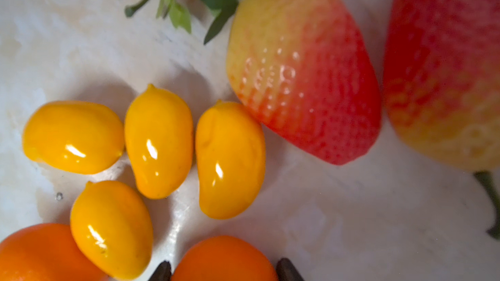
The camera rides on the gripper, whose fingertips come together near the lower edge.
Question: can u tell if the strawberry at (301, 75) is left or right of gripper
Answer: Should be right.

